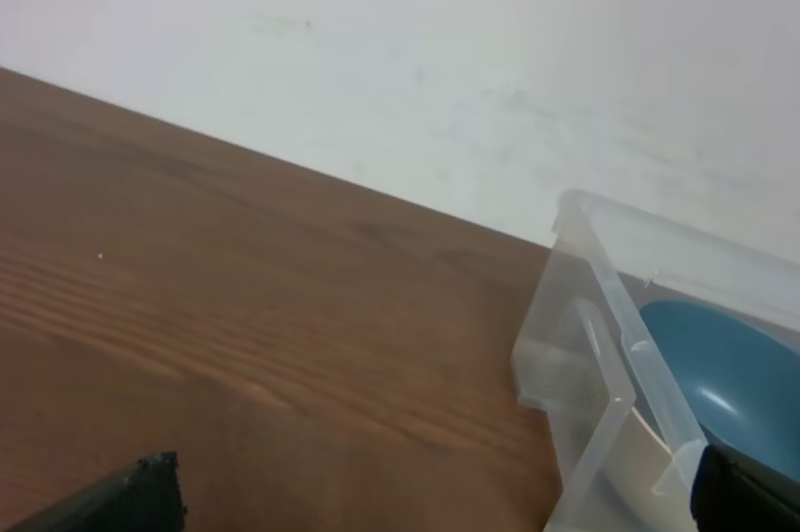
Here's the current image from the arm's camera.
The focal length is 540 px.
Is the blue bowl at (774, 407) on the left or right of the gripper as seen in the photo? right
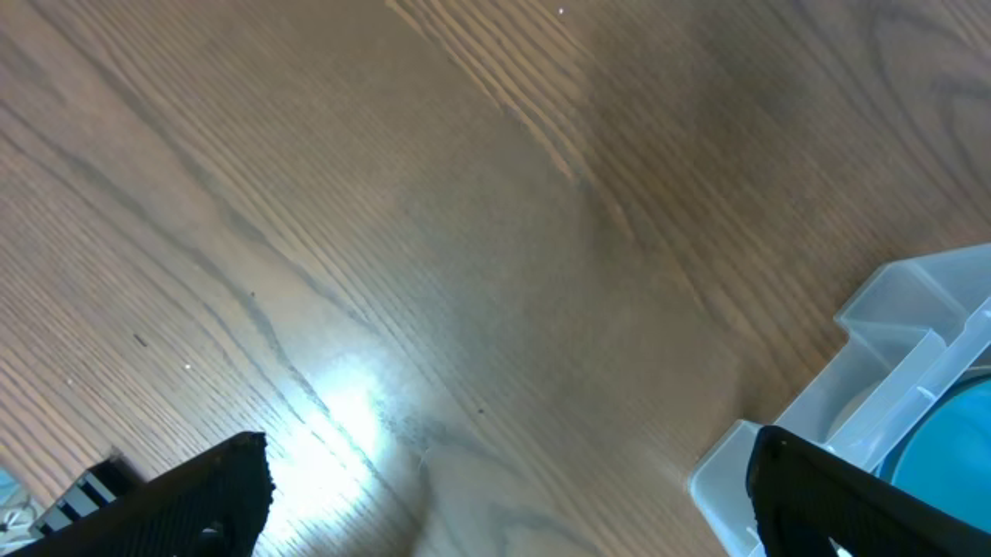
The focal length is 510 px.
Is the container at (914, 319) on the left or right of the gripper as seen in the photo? right
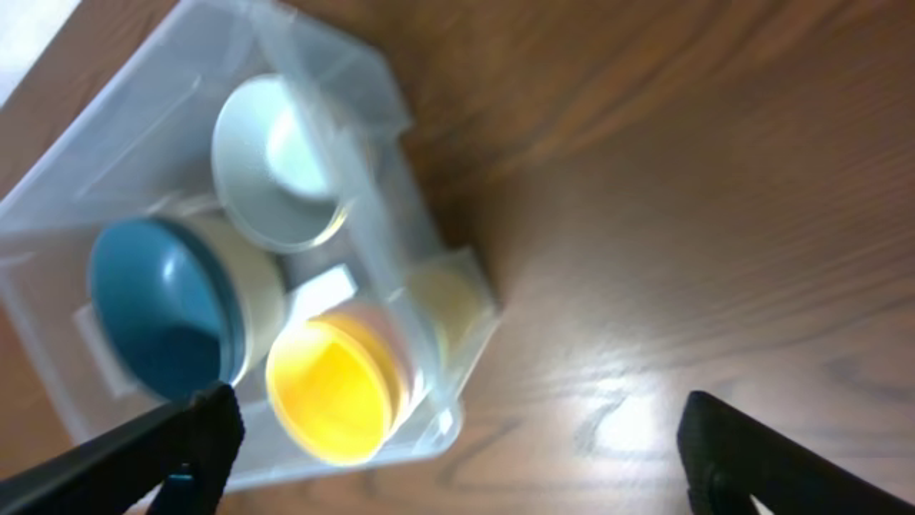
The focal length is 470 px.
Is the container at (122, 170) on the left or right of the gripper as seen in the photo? left
